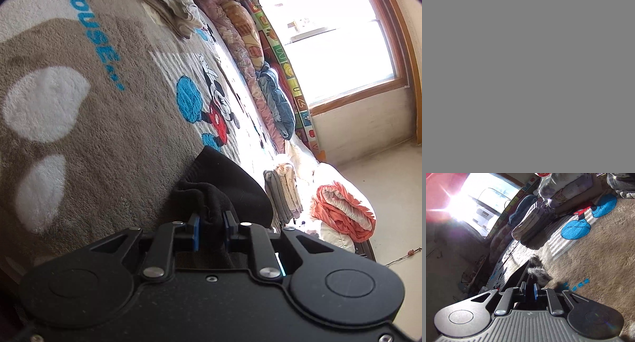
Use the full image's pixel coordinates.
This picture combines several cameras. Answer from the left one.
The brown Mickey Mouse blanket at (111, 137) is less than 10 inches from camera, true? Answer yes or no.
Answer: yes
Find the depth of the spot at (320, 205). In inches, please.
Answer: roughly 44.3 inches
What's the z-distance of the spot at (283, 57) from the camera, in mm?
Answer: roughly 1493 millimetres
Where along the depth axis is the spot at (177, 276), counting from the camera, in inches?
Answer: roughly 2.3 inches
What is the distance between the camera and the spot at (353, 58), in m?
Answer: roughly 1.417 metres
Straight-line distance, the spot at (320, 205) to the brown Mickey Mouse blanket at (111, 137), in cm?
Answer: roughly 127.9 centimetres
